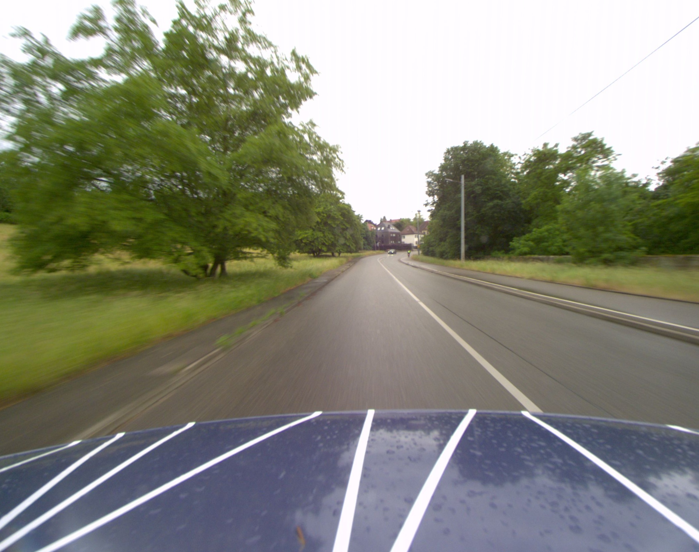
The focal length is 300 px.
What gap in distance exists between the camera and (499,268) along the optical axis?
2030cm

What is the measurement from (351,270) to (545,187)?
19868mm

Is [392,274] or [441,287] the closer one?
[441,287]

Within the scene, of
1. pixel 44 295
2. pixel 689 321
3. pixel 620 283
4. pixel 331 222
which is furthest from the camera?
pixel 331 222

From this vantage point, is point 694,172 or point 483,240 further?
point 483,240

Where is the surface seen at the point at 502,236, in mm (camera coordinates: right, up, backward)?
(18568, 4784, -34766)

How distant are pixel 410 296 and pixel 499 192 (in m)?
26.1

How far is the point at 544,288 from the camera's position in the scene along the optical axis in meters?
11.7

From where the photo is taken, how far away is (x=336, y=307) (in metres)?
9.99

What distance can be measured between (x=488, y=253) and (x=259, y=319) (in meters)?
32.8

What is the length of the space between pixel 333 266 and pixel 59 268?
67.4 feet

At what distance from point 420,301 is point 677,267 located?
11775mm

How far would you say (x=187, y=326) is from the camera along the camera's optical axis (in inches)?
260

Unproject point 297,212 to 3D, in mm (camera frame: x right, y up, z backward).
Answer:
(-2392, 3016, -14295)

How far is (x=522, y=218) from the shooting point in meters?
31.8

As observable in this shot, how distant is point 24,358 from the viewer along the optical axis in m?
3.68

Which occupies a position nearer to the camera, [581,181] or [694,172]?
[581,181]

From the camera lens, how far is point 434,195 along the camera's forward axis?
36499 millimetres

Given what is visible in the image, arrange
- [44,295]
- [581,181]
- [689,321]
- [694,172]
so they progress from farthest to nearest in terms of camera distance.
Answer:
[694,172] > [581,181] > [44,295] > [689,321]

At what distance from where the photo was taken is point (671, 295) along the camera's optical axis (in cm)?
802

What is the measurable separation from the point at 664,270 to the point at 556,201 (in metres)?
22.9

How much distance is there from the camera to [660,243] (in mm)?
25892

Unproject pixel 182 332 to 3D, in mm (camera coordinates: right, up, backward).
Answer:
(-3315, -1126, -6384)
